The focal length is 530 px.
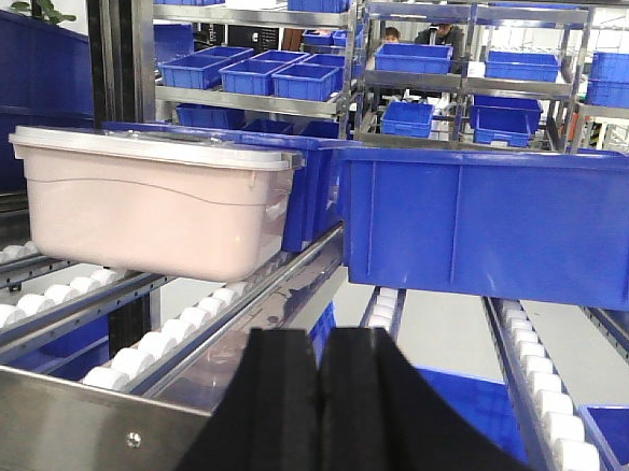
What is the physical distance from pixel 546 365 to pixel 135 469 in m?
0.343

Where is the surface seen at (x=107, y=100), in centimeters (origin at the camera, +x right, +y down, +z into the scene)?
(-36.6, -23.9, 94.0)

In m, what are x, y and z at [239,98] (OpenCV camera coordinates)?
(-0.300, -0.553, 2.132)

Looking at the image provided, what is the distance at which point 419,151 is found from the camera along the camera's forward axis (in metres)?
0.586

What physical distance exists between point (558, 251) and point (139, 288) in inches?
18.79

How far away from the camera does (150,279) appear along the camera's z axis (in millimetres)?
645

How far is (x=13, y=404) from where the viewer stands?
31.8cm

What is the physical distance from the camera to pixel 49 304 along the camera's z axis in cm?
51.1

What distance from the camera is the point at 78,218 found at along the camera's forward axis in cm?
59.7

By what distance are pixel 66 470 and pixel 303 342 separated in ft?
0.918

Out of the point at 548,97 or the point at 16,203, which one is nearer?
the point at 16,203

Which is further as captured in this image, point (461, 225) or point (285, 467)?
point (461, 225)

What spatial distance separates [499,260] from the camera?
0.619 m

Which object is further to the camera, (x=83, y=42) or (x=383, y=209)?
(x=83, y=42)

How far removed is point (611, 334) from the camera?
651mm

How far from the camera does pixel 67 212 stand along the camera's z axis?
0.597m

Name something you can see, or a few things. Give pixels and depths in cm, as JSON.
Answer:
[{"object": "large blue crate", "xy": [498, 222], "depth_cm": 60.7}, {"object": "bin", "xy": [152, 198], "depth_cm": 57.0}, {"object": "beam", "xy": [66, 431], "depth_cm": 31.4}]

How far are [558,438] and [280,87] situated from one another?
1923 millimetres
